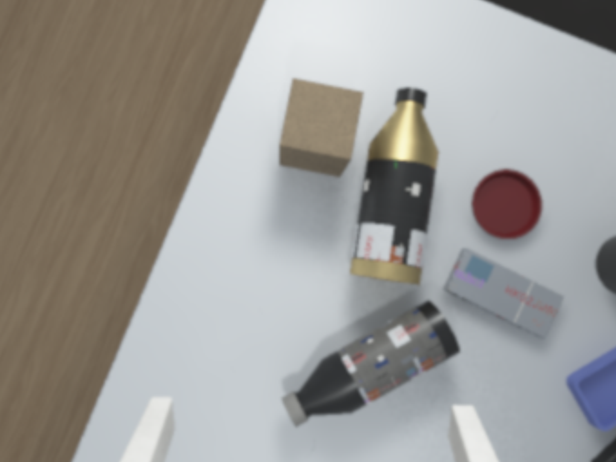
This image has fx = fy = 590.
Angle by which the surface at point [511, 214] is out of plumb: 90°
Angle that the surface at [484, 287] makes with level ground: 0°
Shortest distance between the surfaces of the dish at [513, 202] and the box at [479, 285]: 0.9 inches
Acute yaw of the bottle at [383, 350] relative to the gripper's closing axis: 29°
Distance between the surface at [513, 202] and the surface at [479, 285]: 3.7 inches
